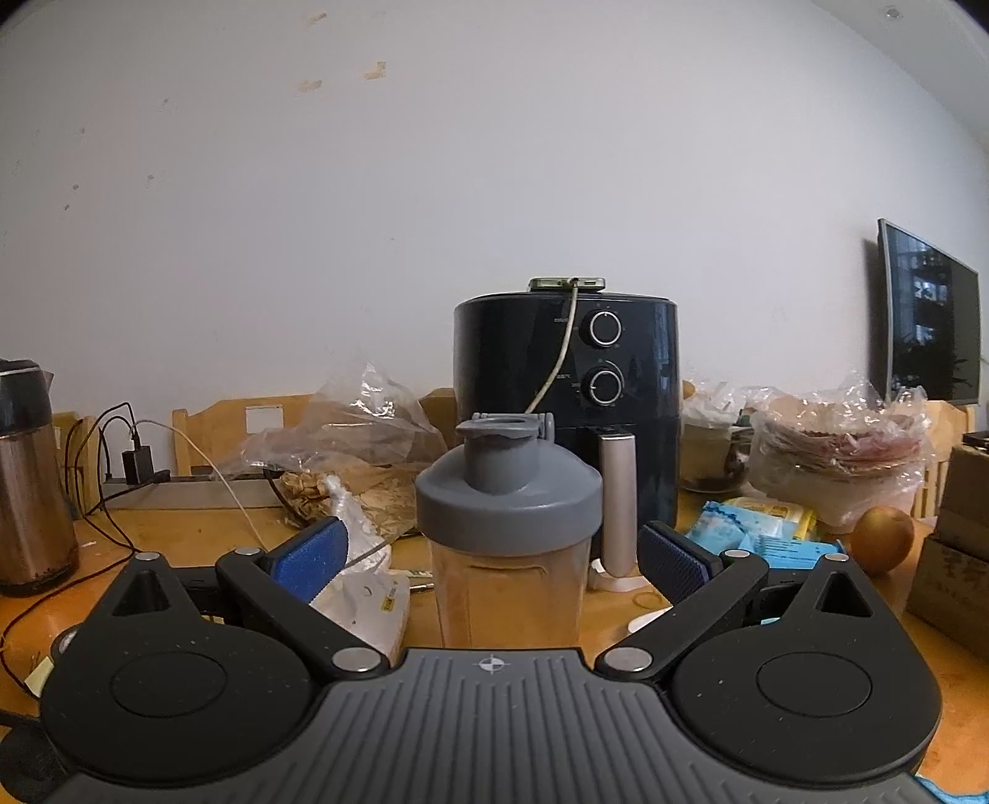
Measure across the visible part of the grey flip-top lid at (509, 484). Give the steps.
Real size ≈ 8.7 cm
Opposite edges: (415, 487), (601, 483)
Size in the image = sqrt((601 - 415)^2 + (487 - 483)^2) = 186 px
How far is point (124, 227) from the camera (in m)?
0.70
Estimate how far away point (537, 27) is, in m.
0.77
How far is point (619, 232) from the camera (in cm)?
86.9
